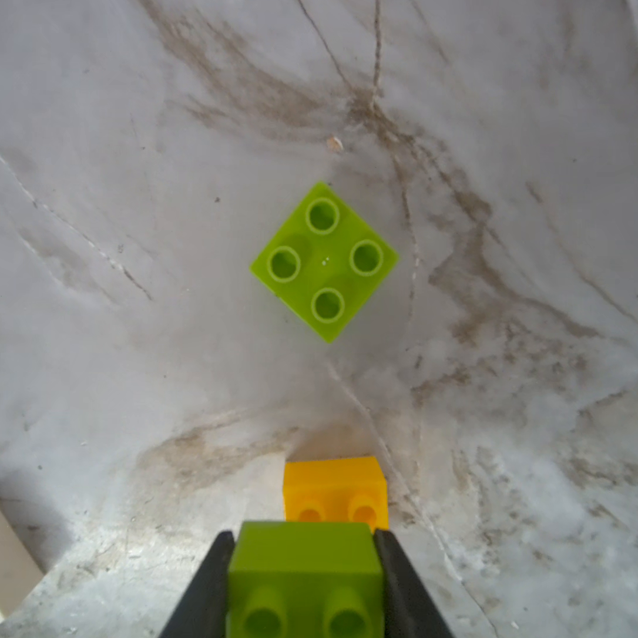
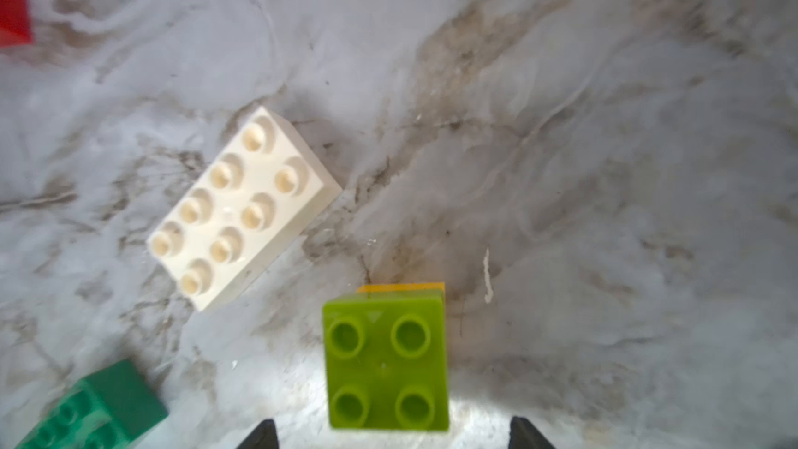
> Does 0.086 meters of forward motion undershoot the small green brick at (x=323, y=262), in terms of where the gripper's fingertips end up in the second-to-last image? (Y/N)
N
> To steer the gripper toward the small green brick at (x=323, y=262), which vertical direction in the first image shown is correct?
up
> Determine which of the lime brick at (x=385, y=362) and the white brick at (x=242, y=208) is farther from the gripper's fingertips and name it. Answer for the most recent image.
white brick
